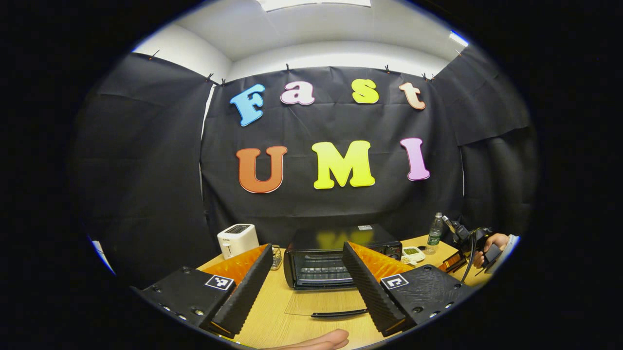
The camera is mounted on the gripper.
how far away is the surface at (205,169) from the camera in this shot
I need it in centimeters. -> 80.6 centimeters
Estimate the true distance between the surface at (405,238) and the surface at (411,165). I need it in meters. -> 0.485 meters
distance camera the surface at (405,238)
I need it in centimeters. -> 71.7 centimeters
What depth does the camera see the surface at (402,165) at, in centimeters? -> 76.0 centimeters
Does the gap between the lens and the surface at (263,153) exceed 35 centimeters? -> Yes
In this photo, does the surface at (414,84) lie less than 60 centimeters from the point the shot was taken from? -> No
